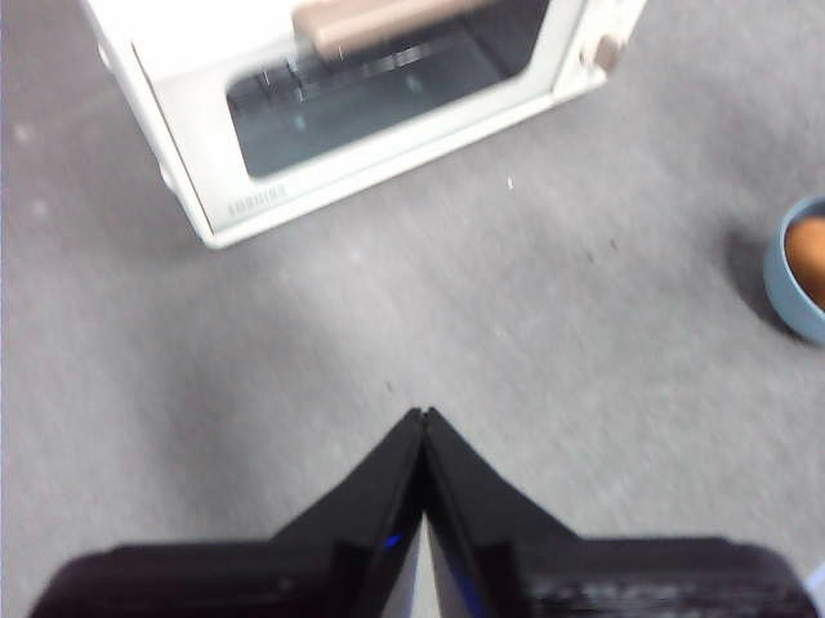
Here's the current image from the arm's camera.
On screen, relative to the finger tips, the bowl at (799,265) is higher.
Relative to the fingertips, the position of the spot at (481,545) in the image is lower.
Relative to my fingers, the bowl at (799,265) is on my right.
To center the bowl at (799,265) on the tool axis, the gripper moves 0.27 m right and 0.05 m down.
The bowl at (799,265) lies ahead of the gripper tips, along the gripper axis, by 0.31 m.
